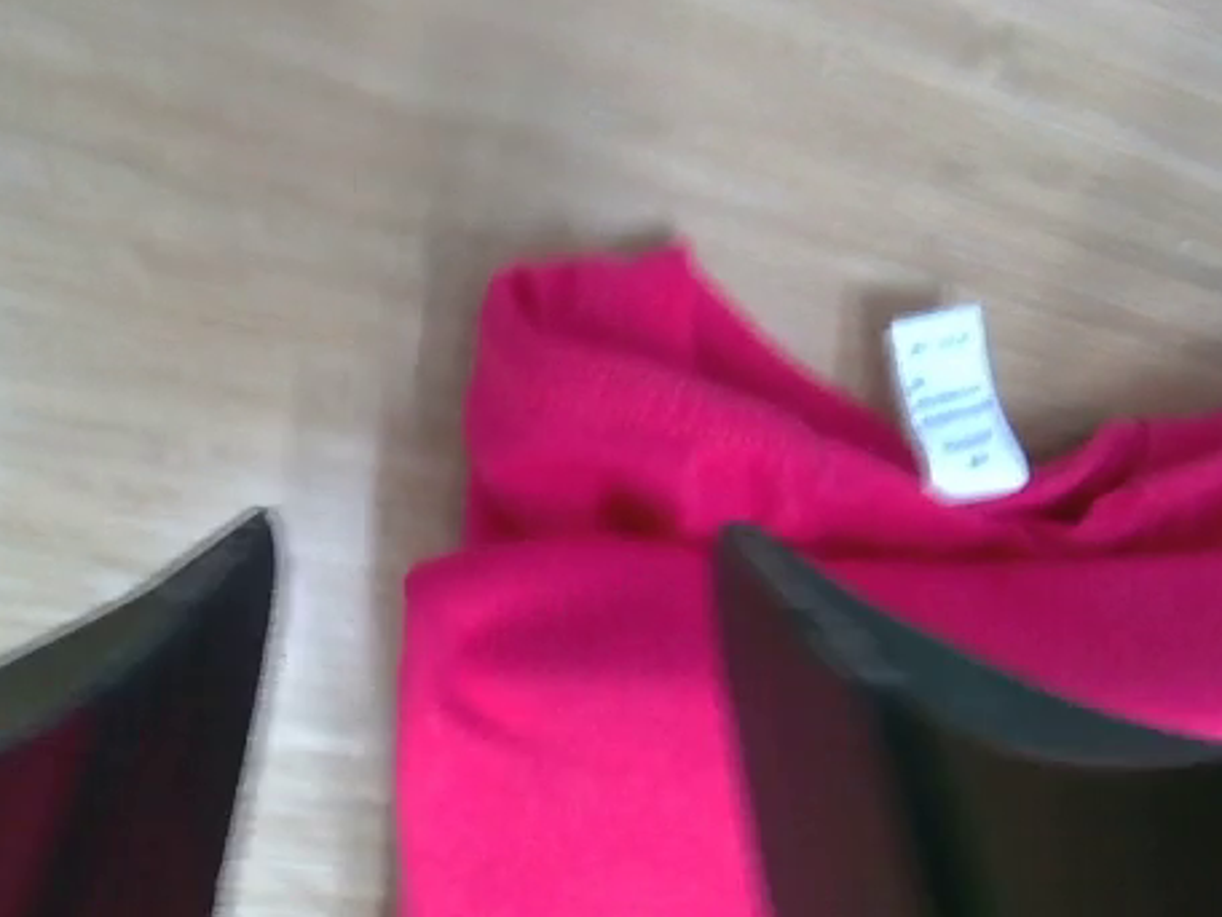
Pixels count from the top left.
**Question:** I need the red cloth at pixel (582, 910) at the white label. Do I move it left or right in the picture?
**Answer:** right

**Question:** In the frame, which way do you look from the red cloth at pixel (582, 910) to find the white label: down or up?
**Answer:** up

